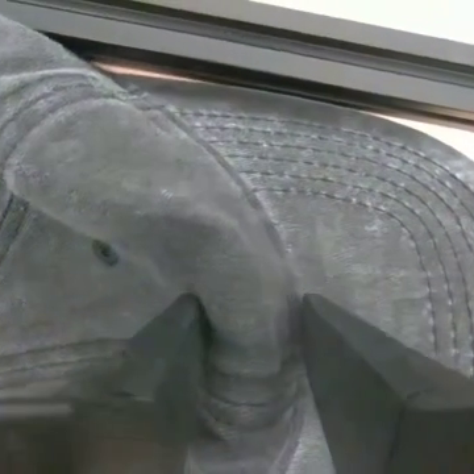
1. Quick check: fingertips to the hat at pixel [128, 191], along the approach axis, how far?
11 millimeters
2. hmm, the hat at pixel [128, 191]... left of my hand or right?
left
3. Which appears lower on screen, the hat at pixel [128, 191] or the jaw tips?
the jaw tips
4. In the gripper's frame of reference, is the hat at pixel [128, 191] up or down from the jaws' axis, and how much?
28 millimeters up
